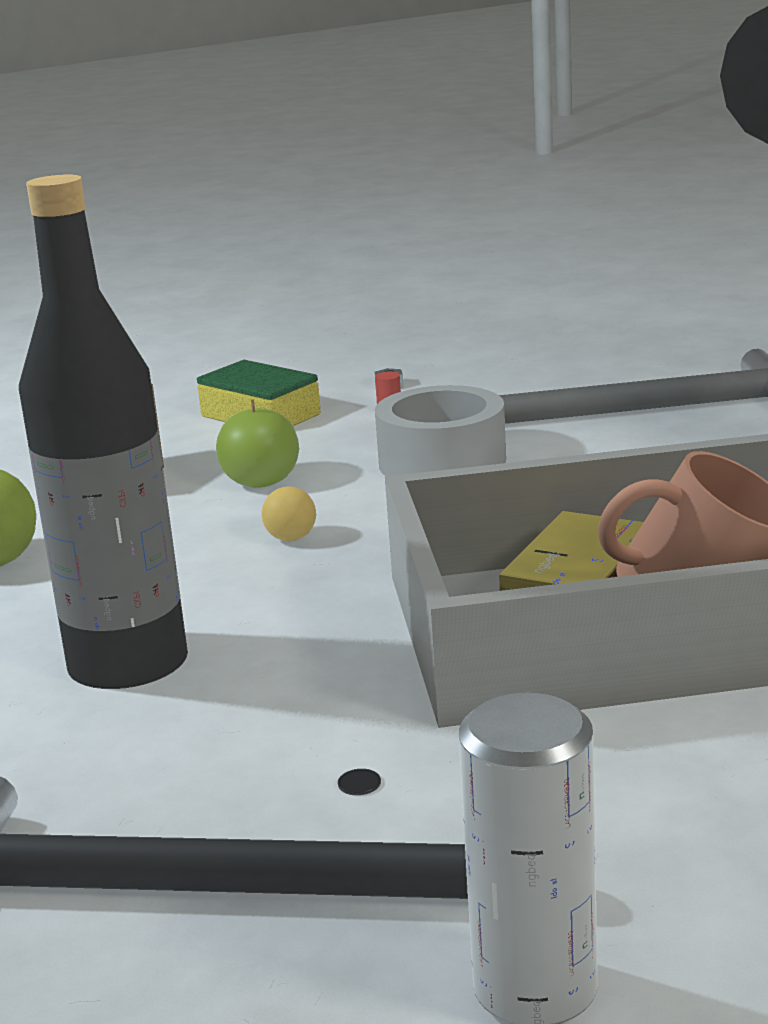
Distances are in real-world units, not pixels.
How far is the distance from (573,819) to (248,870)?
19.0 centimetres

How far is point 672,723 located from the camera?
0.841 metres

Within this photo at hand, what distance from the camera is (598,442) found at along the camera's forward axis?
1.247 metres

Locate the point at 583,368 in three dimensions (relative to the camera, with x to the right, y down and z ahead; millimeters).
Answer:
(188, -135, 1427)

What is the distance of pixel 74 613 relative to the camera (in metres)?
0.907

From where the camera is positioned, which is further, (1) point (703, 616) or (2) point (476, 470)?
(2) point (476, 470)

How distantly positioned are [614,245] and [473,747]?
136.0cm

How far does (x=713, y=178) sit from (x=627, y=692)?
1485mm

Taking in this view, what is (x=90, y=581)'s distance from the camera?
89.3 centimetres

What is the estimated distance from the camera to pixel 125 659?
91.4 cm

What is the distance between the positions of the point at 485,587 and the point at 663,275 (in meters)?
0.814

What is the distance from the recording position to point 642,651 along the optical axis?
33.53 inches

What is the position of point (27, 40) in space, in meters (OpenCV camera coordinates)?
(-0.967, -1.279, 4.110)

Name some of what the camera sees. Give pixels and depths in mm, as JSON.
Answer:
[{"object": "bottle", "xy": [97, 464], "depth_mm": 864}, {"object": "sponge", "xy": [261, 386], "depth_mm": 1323}]

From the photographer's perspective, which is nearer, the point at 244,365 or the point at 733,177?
the point at 244,365

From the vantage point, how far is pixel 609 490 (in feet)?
3.343

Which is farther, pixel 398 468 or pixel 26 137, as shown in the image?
pixel 26 137

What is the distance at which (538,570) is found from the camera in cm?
91.9
